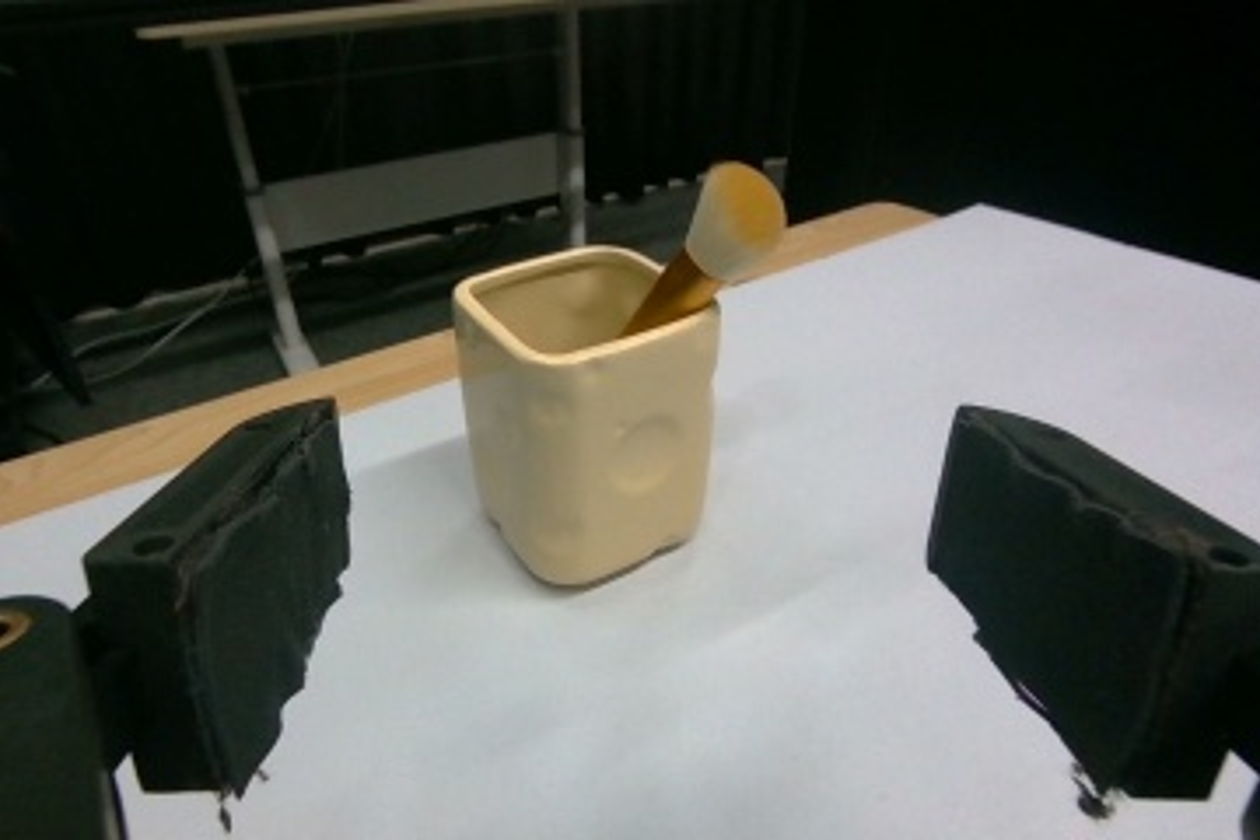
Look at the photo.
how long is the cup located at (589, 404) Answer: 138 mm
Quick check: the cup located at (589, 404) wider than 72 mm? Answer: yes
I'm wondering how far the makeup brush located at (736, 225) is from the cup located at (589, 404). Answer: 75 mm
